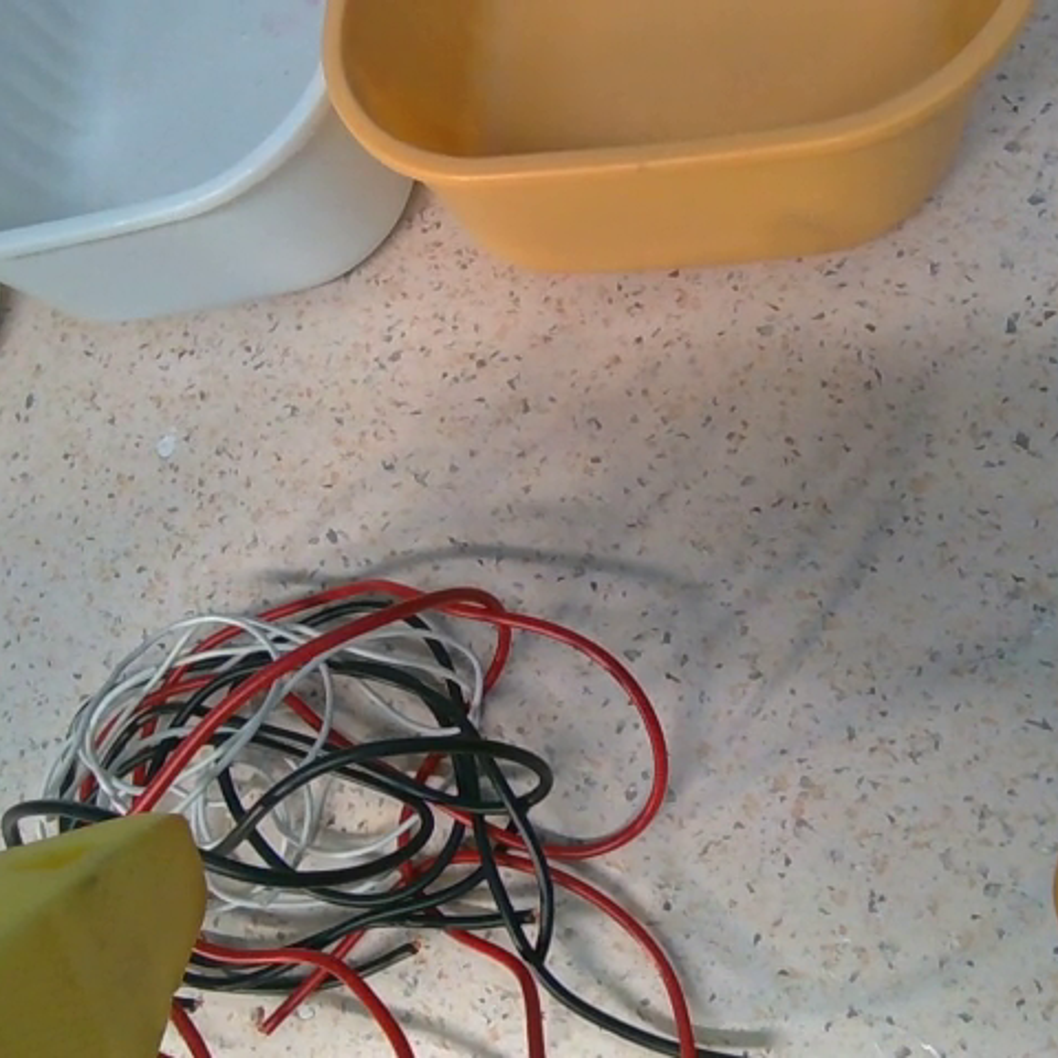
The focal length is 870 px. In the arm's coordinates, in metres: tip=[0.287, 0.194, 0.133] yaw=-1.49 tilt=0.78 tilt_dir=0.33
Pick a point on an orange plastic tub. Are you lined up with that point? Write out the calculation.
Orange plastic tub: pixel (651, 177)
Where the gripper would land if lowered vertically: (748, 825)
Offset right in the picture ~ -0.006 m
Offset up in the picture ~ 0.133 m
Picture right, in the arm's axes = (cos(yaw), sin(yaw)) = (cos(-1.49), sin(-1.49)) = (0.081, -0.997)
Picture up, in the arm's axes = (-sin(yaw), cos(yaw)) = (0.997, 0.081)
Move = offset right * picture right + offset up * picture up = -0.006 * (0.081, -0.997) + 0.133 * (0.997, 0.081) = (0.132, 0.017) m
New position = tip + move = (0.287, 0.194) + (0.132, 0.017) = (0.419, 0.211) m
Length of the move = sqrt(0.132**2 + 0.017**2) = 0.133 m
Lined up (within 0.02 m)? 0.133 >= 0.02, so no
